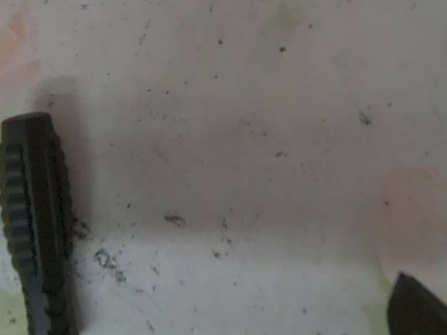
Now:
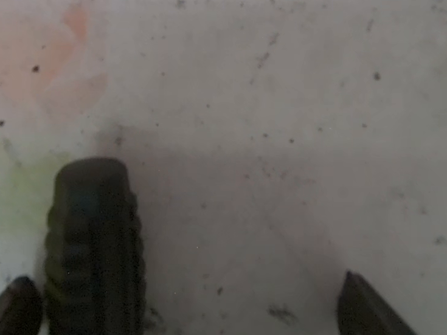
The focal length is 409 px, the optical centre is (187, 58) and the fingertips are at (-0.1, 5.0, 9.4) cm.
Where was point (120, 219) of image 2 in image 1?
[41, 146]
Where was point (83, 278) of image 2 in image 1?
[19, 190]
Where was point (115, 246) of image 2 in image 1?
[39, 166]
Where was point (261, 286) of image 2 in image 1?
[157, 199]
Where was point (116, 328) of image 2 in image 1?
[45, 224]
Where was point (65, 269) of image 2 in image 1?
[7, 186]
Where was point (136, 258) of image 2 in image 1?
[58, 176]
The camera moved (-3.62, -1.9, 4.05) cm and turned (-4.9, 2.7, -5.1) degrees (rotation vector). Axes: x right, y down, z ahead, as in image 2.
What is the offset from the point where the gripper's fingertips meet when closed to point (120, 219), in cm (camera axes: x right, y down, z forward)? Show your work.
Same point in image 1: (41, 146)
Lens distortion: small
Without the rotation = (41, 146) rotated by (4.9, -2.7, 5.1) degrees = (15, 97)
Parallax in y = 97 - 219 = -122 px
Pixels from centre = 97 - 58 = 39 px
Depth = (focal length × move down - pixels from centre × move ahead) / parallax = (409 × (-1.9) - 39 × 4.05) / (-122) = (-777.1 - 157.95) / (-122) = -935.05 / (-122) = 7.7 cm
Right of the camera ≈ -1.3 cm
Down from the camera ≈ 2.8 cm
From the fingertips = (right, down, depth) - fingertips = (-1.3, 2.8, 7.7) - (-0.1, 5.0, 9.4) = (-1.2, -2.2, -1.7) cm
Would the fingertips close on that exact spot? no
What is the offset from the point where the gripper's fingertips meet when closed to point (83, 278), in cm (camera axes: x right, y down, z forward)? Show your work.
Same point in image 1: (19, 190)
Lens distortion: small
Without the rotation = (19, 190) rotated by (4.9, -2.7, 5.1) degrees = (-10, 139)
Parallax in y = 139 - 278 = -139 px
Pixels from centre = 139 - 58 = 81 px
Depth = (focal length × move down - pixels from centre × move ahead) / parallax = (409 × (-1.9) - 81 × 4.05) / (-139) = (-777.1 - 328.05) / (-139) = -1105.15 / (-139) = 8.0 cm
Right of the camera ≈ -2.0 cm
Down from the camera ≈ 4.0 cm
From the fingertips = (right, down, depth) - fingertips = (-2.0, 4.0, 8.0) - (-0.1, 5.0, 9.4) = (-1.9, -1.0, -1.4) cm
Would the fingertips close on that exact spot? maybe
